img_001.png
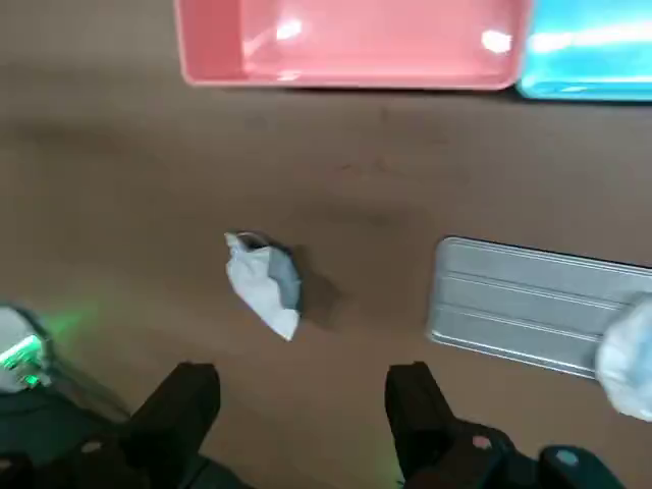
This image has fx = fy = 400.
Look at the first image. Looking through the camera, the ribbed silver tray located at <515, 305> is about 461 millimetres away.
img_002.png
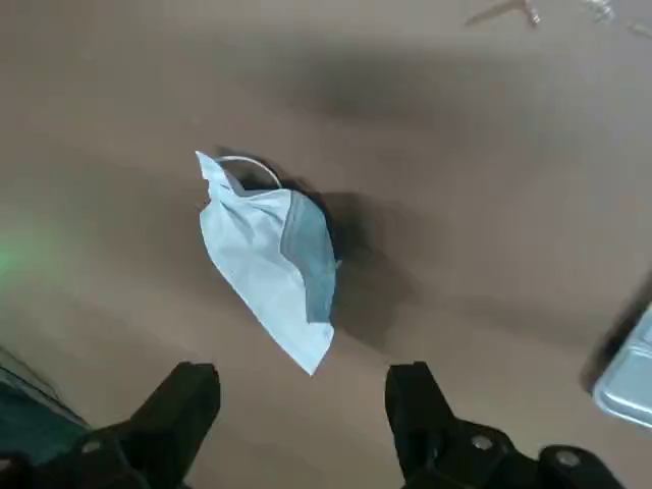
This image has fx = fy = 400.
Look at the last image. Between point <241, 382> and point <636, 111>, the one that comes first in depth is point <636, 111>.
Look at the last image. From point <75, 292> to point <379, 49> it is 453 millimetres.
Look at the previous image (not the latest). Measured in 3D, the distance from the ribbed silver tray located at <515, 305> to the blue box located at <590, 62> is 259 millimetres.
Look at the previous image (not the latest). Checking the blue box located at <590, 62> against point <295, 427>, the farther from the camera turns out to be point <295, 427>.
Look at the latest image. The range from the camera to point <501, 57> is 206 millimetres.
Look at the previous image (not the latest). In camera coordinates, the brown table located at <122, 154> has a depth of 616 millimetres.
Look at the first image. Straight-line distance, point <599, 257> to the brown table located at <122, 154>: 662 millimetres.
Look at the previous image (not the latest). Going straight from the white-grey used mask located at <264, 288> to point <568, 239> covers 378 millimetres.
